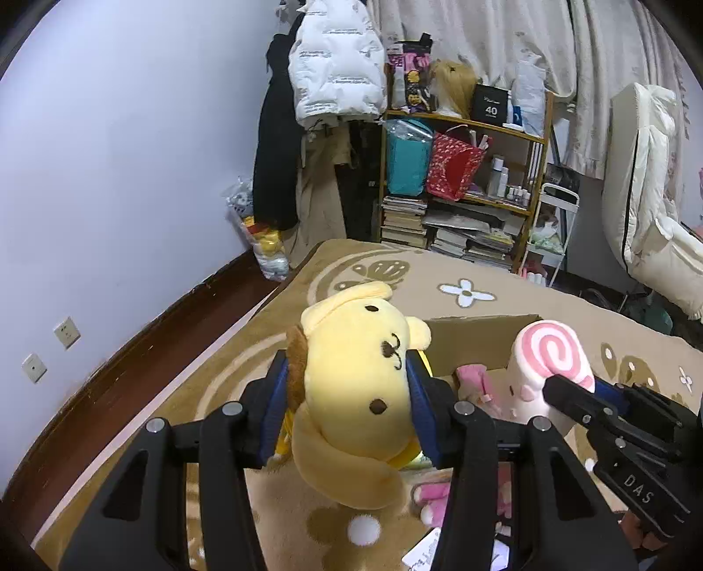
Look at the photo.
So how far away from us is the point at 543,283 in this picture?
Approximately 42.0 in
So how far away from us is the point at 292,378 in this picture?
Approximately 4.3 in
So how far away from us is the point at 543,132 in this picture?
Approximately 28.9 in
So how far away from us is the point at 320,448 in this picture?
Approximately 3.6 in
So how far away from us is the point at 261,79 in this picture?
Approximately 37.2 in
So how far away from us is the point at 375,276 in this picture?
Approximately 21.6 in
